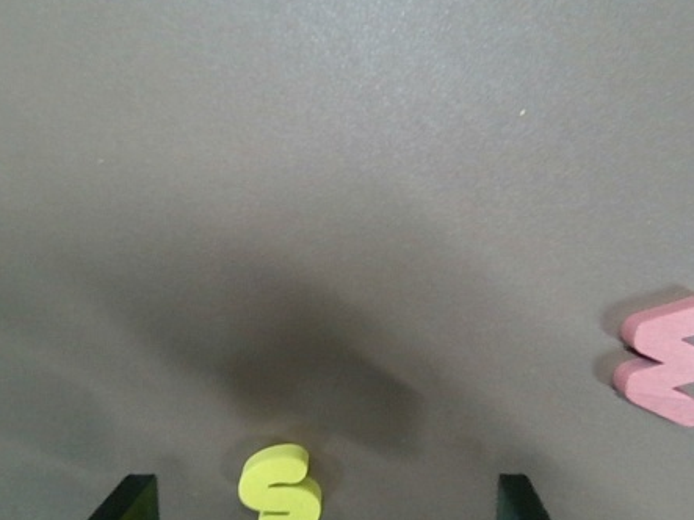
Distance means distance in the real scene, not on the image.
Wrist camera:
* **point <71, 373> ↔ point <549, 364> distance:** 0.13 meters
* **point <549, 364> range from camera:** 0.17 meters
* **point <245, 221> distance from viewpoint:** 0.16 meters
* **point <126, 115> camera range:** 0.15 meters
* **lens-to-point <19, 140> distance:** 0.15 meters
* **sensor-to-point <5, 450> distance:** 0.17 meters
